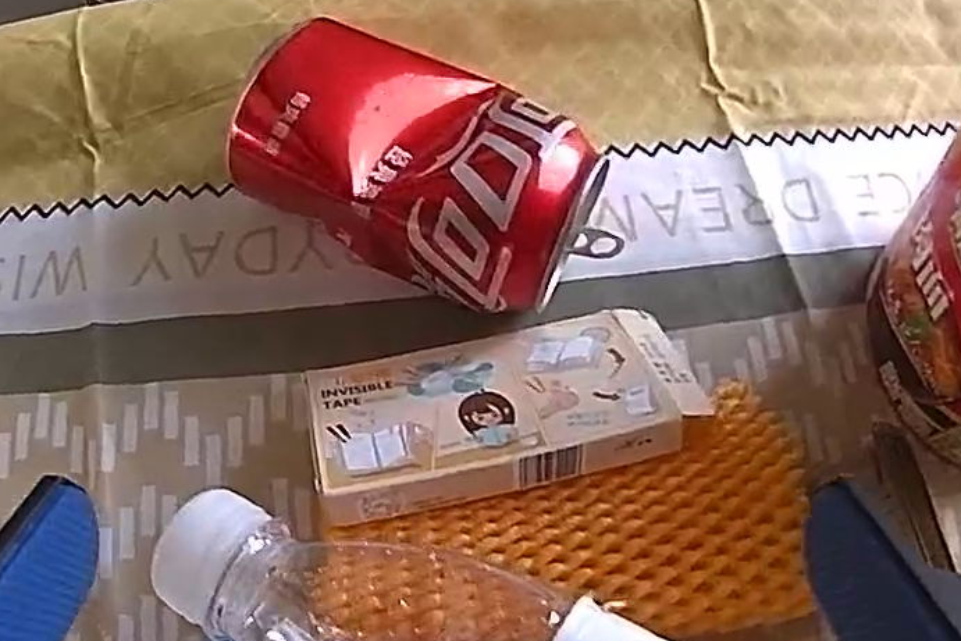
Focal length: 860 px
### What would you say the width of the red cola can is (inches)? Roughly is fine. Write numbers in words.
three inches

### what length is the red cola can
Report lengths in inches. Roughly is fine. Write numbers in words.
four inches

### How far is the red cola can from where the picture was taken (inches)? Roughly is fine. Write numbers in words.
nine inches

